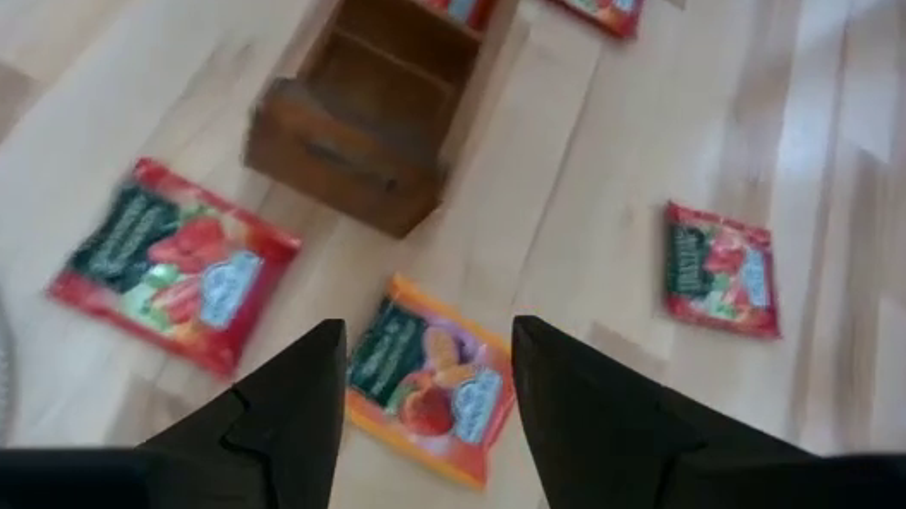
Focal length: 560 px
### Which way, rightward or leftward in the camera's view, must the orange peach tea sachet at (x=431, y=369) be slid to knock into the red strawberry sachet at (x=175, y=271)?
leftward

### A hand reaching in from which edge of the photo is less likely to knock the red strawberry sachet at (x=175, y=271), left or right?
right

